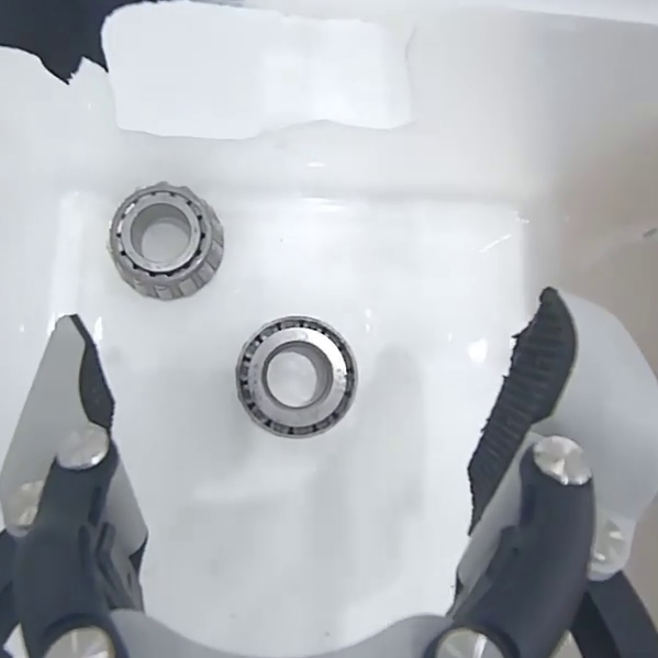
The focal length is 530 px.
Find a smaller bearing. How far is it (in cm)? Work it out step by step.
Location: (187, 264)
Edge pixels: (140, 190), (192, 293)
Apparent span = √((192 − 140)² + (293 − 190)²) = 115 px
True span ≈ 3.7 cm
Depth = focal length × true span / apparent span = 530 × 3.7 / 115 = 17.1 cm
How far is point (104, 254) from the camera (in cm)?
18.3
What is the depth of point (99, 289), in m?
0.182
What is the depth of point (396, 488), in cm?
17.8
